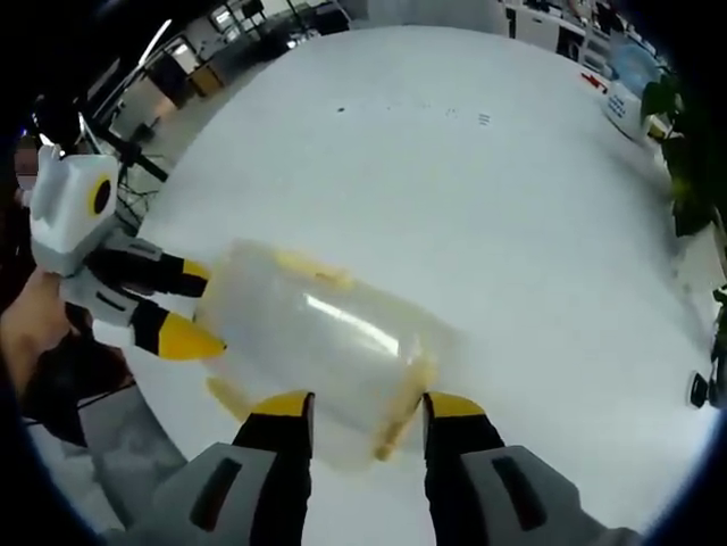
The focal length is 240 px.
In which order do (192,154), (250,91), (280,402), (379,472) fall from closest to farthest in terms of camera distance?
(280,402) → (379,472) → (192,154) → (250,91)

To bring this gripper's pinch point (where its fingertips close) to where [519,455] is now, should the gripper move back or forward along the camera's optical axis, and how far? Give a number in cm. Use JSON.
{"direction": "back", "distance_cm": 8.5}

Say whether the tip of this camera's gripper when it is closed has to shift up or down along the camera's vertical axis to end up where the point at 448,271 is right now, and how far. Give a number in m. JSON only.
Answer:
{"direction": "up", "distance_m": 0.063}

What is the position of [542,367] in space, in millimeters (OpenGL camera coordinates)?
(147, -74, -152)

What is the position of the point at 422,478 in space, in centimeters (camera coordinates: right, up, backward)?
(4.7, -16.9, -14.9)

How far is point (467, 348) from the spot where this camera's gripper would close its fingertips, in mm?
84

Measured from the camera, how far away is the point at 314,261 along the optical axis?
230mm

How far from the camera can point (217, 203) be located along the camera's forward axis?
1.021 feet

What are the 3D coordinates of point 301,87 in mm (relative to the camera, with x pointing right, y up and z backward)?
(-139, 412, -378)

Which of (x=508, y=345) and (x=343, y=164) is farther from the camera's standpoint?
(x=343, y=164)

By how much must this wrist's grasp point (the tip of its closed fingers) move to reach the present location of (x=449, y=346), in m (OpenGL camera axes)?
(0.054, 0.002, -0.052)

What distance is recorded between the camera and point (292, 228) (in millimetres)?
252

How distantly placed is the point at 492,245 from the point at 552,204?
3.74 inches

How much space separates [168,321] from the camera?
0.368 feet

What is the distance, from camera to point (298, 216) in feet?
0.834

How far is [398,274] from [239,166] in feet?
1.061

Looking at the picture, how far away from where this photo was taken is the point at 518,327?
6.62 inches

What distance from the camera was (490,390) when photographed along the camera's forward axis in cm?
16.0

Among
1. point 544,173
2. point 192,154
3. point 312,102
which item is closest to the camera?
point 544,173

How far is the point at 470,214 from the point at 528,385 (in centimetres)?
16.2

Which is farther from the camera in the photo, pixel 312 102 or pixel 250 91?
pixel 250 91

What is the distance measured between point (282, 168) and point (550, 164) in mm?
345

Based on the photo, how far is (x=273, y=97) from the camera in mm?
397

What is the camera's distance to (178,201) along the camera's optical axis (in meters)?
0.364

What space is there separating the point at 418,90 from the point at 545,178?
0.772 feet

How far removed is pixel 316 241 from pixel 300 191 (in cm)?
7.7
